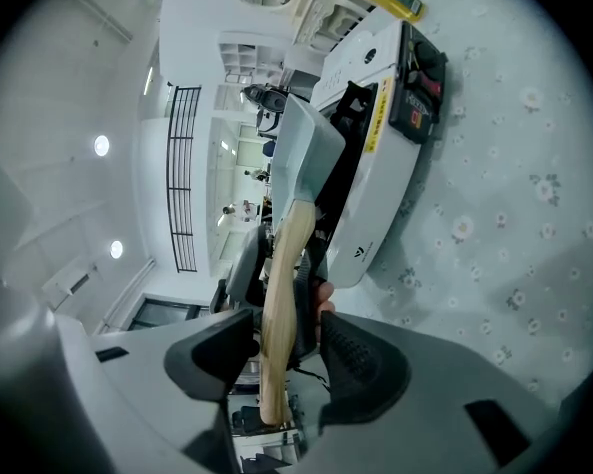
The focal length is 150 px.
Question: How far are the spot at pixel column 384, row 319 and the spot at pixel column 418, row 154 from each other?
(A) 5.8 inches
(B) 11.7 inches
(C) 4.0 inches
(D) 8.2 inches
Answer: (D)

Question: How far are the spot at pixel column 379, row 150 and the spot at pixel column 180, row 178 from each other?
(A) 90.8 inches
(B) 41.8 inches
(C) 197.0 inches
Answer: (C)

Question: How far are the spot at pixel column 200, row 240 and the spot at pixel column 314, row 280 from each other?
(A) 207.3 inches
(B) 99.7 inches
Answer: (A)

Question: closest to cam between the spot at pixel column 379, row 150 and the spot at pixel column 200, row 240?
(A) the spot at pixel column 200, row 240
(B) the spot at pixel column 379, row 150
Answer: (B)

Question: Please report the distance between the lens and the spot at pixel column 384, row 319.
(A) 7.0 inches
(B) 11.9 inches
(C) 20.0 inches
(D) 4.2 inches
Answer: (A)

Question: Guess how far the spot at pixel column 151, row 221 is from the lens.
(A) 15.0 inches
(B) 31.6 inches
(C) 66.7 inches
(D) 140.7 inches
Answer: (D)

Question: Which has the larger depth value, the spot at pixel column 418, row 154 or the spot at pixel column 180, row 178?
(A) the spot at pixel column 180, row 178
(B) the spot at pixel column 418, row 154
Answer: (A)

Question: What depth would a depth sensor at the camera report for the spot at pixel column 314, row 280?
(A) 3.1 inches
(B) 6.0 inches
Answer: (B)

